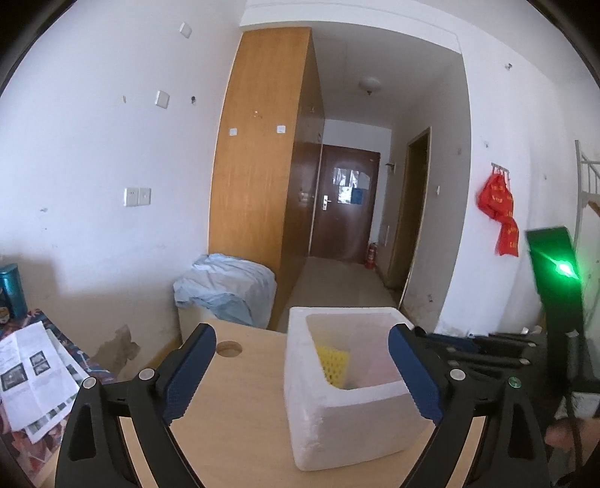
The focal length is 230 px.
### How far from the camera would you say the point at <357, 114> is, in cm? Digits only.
310.1

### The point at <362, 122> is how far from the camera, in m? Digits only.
3.449

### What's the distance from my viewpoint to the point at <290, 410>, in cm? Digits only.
26.3

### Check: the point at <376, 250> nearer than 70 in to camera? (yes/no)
No

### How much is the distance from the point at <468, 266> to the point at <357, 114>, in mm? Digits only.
2980

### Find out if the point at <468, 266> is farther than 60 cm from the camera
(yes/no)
Yes

